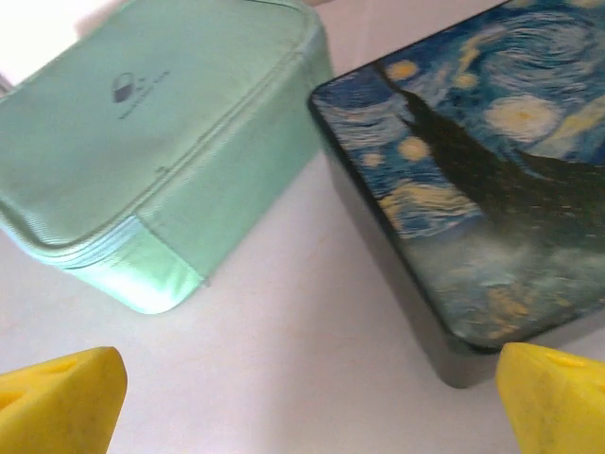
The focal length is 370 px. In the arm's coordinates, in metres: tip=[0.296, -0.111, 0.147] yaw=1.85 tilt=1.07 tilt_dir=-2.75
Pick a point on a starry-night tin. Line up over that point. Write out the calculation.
Starry-night tin: pixel (465, 150)
Where the gripper would land: (361, 429)
Gap right in the picture: about 0.069 m
Gap up in the picture: about 0.106 m
Picture right, in the arm's axes = (cos(yaw), sin(yaw)) = (cos(1.85), sin(1.85)) = (-0.276, 0.961)
Picture up, in the arm's axes = (-sin(yaw), cos(yaw)) = (-0.961, -0.276)
Move = gap right * picture right + gap up * picture up = 0.069 * (-0.276, 0.961) + 0.106 * (-0.961, -0.276) = (-0.121, 0.037) m
Goal = tip + move = (0.296, -0.111) + (-0.121, 0.037) = (0.175, -0.074) m
Length of the move = sqrt((-0.121)^2 + 0.037^2) = 0.127 m
Lined up before the move (within 0.02 m)? 0.127 >= 0.02, so no
